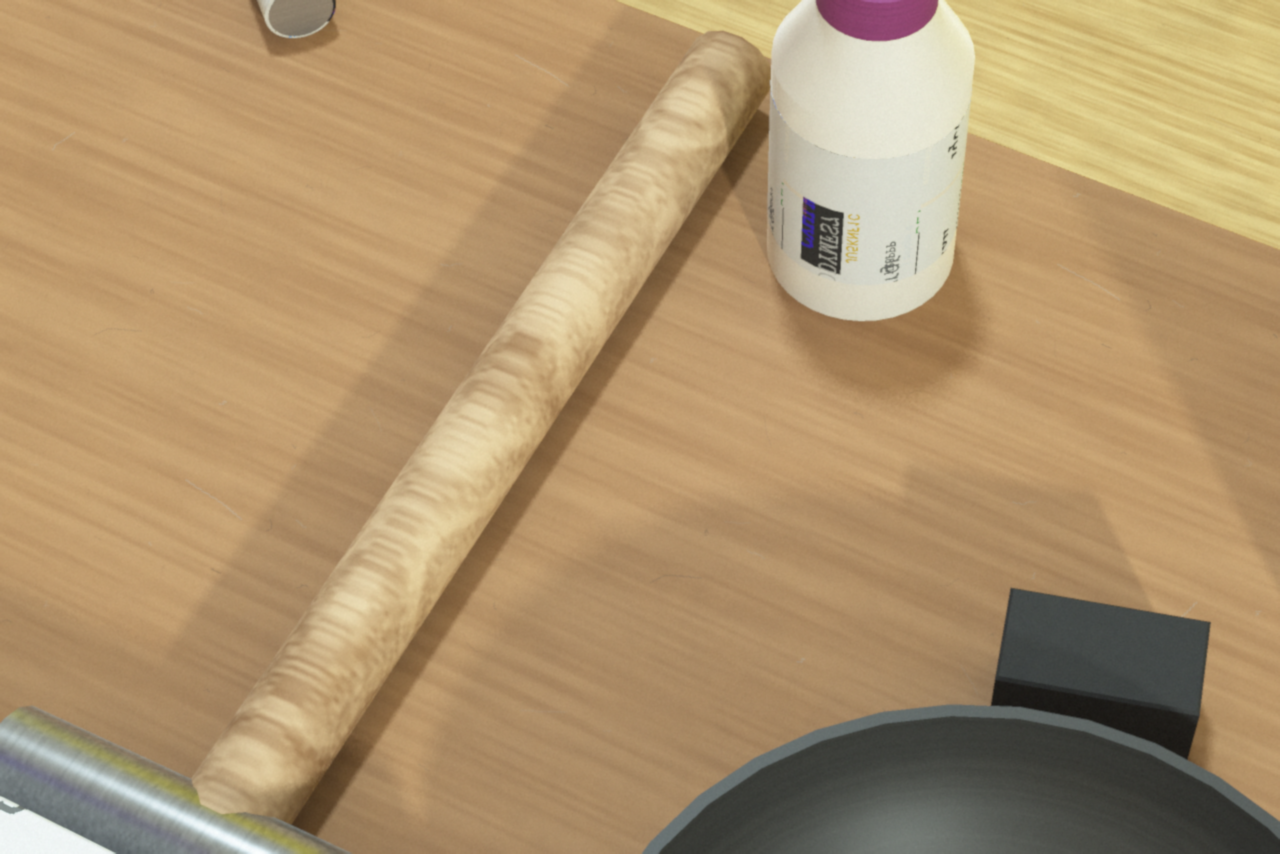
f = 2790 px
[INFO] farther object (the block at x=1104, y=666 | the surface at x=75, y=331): The surface at x=75, y=331
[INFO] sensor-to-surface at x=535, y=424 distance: 69.7 cm
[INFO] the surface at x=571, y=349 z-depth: 70.7 cm
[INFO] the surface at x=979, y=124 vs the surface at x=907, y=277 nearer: The surface at x=907, y=277
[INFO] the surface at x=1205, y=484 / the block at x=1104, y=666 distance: 8.6 cm
